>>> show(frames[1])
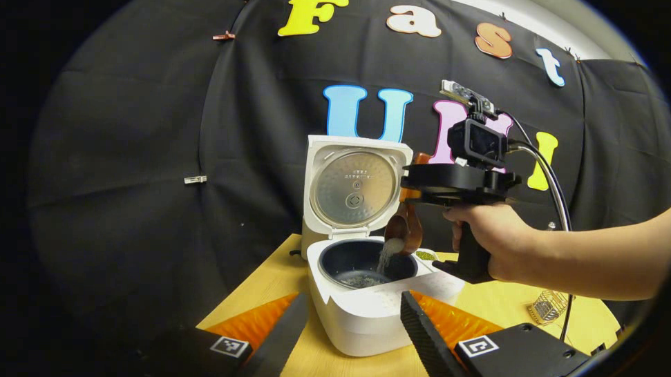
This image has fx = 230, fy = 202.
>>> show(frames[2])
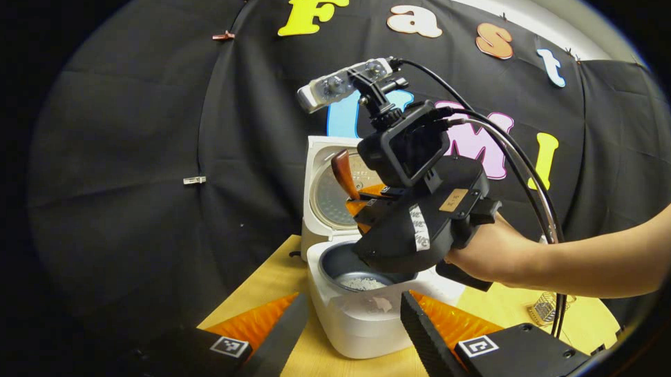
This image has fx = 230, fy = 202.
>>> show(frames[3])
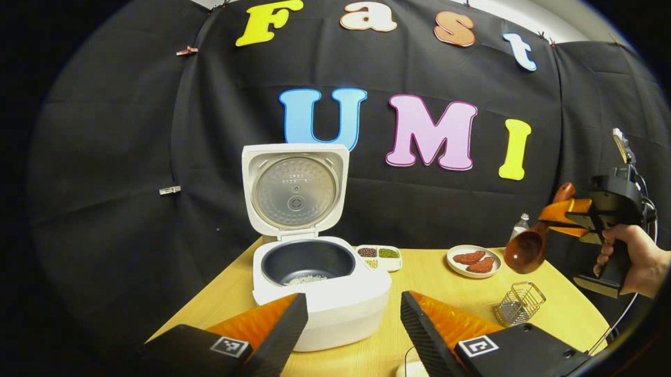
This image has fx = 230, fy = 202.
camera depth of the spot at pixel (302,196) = 52 cm
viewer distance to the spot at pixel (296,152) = 46 cm
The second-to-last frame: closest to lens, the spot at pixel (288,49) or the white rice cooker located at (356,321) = the white rice cooker located at (356,321)
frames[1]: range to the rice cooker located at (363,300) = 26 cm
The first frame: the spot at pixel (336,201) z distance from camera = 49 cm
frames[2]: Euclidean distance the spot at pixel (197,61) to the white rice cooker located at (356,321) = 103 cm
